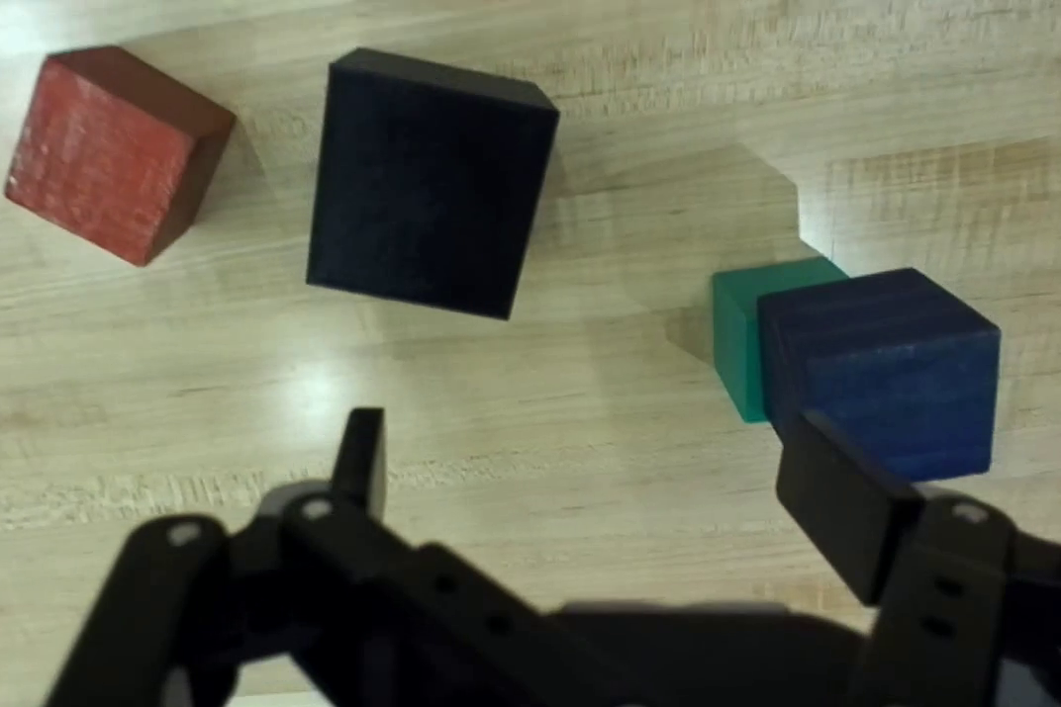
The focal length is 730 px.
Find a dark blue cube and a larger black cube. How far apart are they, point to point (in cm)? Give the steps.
Dark blue cube: at (880, 347), depth ~ 20.6 cm
Larger black cube: at (435, 146), depth ~ 20.9 cm
Gap in the image plane ~ 13.9 cm
Depth gap = 20.9 - 20.6 = 0.3 cm
Distance = sqrt(gap in the image plane**2 + depth gap**2) = sqrt(13.9**2 + 0.3**2) = 13.9 cm
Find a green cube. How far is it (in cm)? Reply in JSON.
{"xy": [739, 349], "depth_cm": 26.6}
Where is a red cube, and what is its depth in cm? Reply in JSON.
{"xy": [123, 136], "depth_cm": 23.0}
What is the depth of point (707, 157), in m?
0.275
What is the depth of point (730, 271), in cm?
29.4
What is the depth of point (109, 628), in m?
0.087
